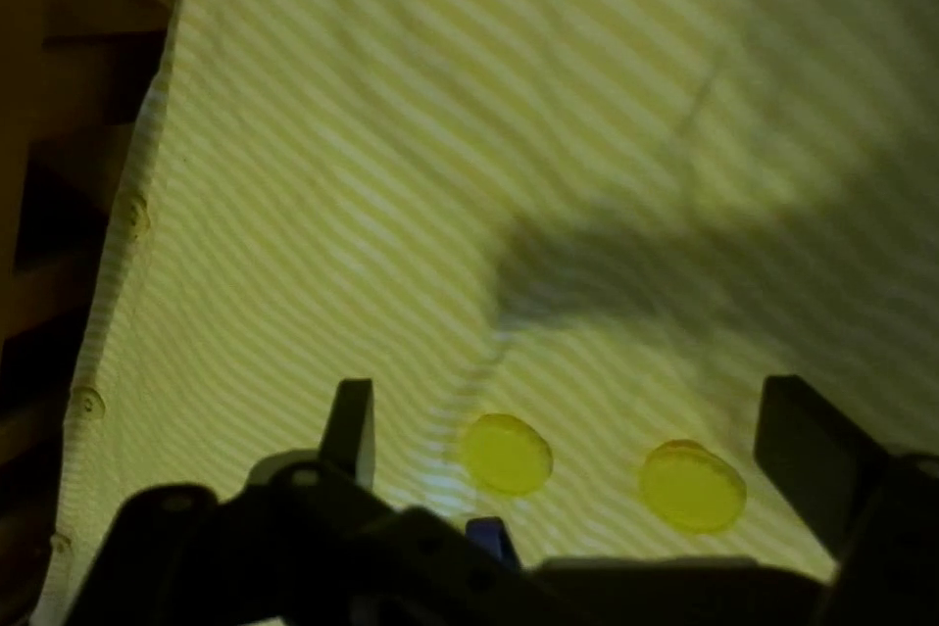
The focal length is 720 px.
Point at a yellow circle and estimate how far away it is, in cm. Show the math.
Pixel: (692, 490)
Edges: (646, 460), (736, 517)
Apparent size = √((736 - 646)² + (517 - 460)²) = 107 px
True size ≈ 3.2 cm
Distance = focal length · true size / apparent size = 720 · 3.2 / 107 = 21.5 cm
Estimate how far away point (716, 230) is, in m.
0.19
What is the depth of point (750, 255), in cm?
19.0
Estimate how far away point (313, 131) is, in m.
0.23
